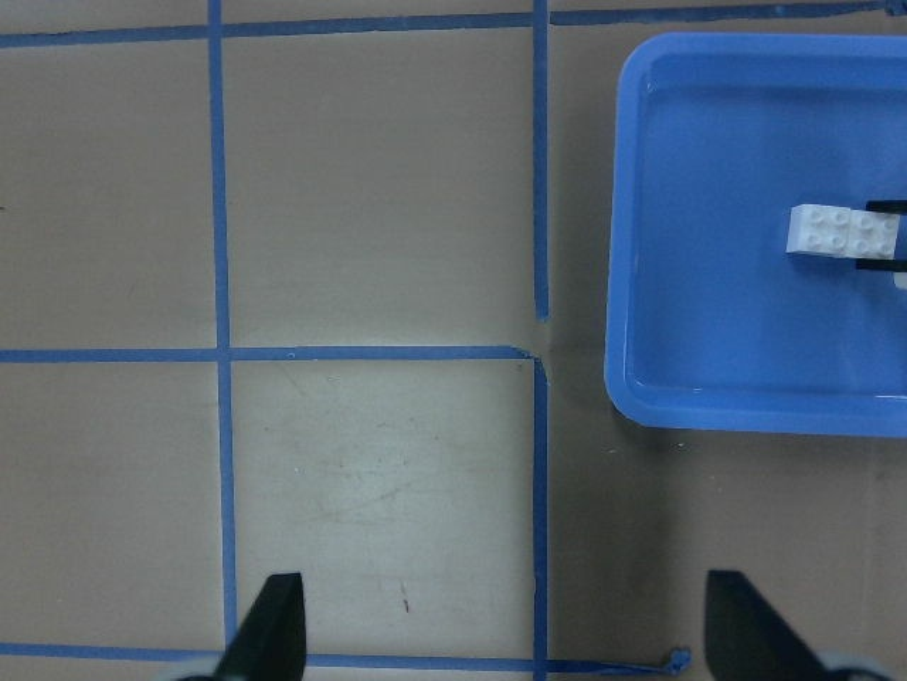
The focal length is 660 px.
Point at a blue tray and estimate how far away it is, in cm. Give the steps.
Location: (734, 334)
Edges: (755, 430), (764, 35)
Apparent size = sqrt((764 - 755)^2 + (430 - 35)^2) = 395 px
Actual size: about 26.4 cm
Distance from the camera = focal length * actual size / apparent size = 660 * 26.4 / 395 = 44.1 cm
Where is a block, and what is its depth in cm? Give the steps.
Location: (824, 230)
Edges: (840, 257), (845, 208)
Apparent size = sqrt((845 - 840)^2 + (257 - 208)^2) = 49 px
Actual size: about 3.3 cm
Distance from the camera = focal length * actual size / apparent size = 660 * 3.3 / 49 = 44.4 cm
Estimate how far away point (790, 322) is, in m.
0.47
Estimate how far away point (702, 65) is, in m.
0.45
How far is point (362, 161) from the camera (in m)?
0.49
